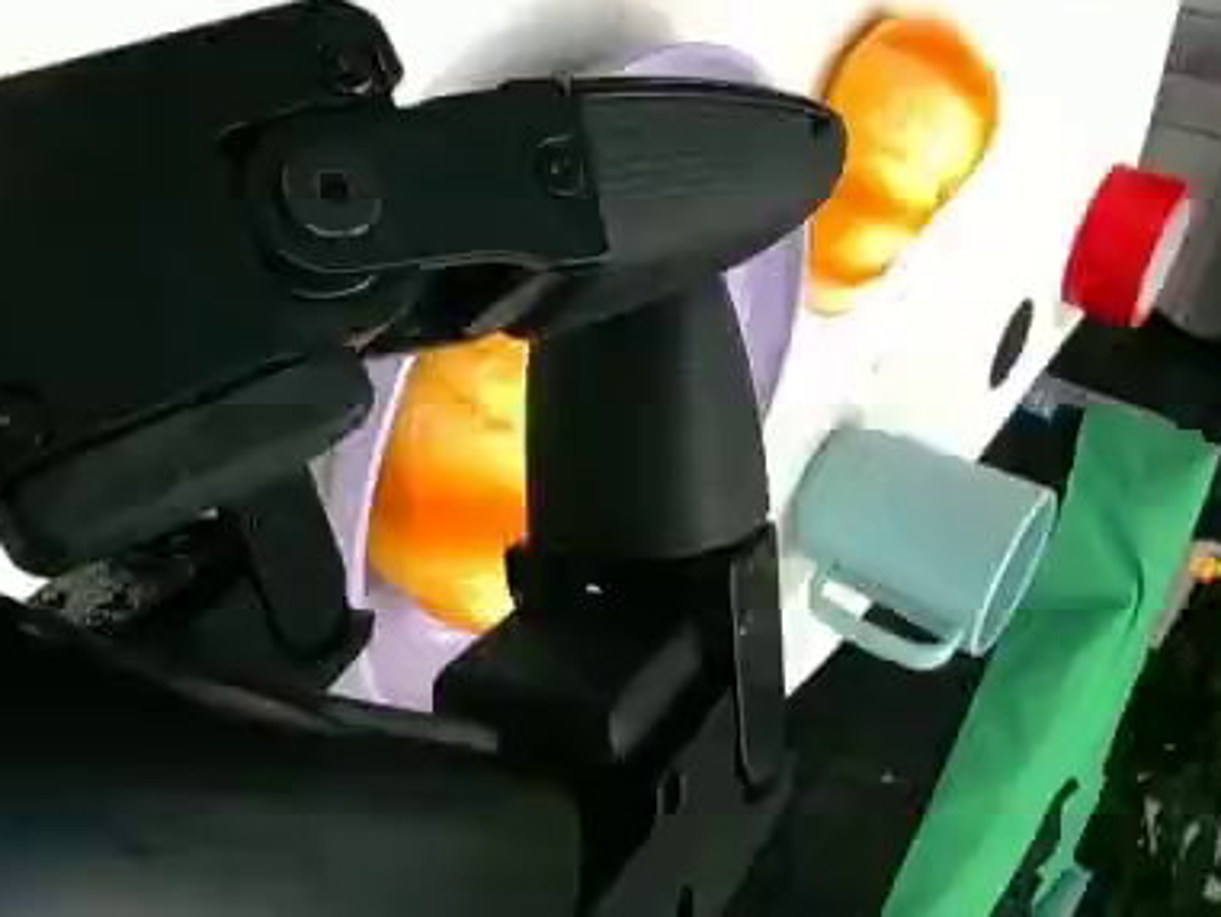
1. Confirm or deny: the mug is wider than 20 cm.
no
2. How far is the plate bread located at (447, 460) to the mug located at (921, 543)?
approximately 29.9 cm
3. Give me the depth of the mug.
approximately 52.4 cm
